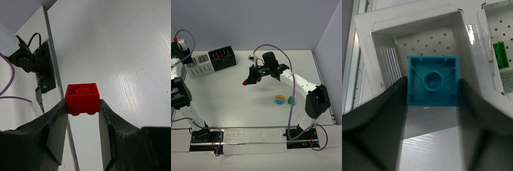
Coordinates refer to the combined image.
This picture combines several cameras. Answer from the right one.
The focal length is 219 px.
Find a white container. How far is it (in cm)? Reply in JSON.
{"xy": [419, 18], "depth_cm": 17.3}
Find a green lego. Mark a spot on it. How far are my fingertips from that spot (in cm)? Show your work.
Where the fingertips would meet: at (432, 81), depth ≈ 14.9 cm
Green lego: at (501, 54), depth ≈ 27.0 cm
Forward = object depth - fingertip depth = 27.0 - 14.9 = 12.1 cm
Right of the fingertips ≈ 8.1 cm
Down from the fingertips ≈ -1.9 cm
Distance = √(forward² + right² + down²) = √(12.1² + 8.1² + (-1.9)²) = 14.7 cm
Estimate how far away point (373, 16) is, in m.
0.172
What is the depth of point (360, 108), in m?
0.091
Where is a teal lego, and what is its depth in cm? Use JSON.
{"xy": [433, 77], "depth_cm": 13.7}
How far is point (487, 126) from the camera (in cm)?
7.1
